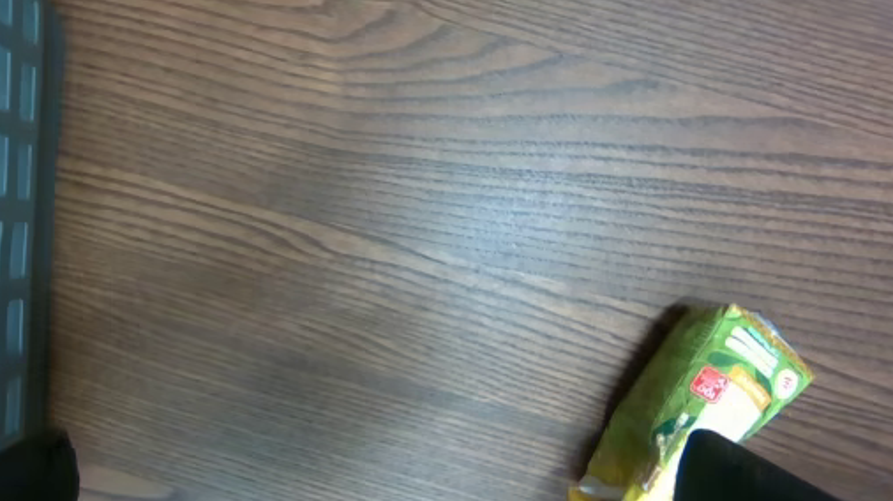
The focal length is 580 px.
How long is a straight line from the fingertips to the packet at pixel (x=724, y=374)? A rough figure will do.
24 cm.

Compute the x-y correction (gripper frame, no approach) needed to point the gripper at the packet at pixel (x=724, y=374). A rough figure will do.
17 cm right / 9 cm down.

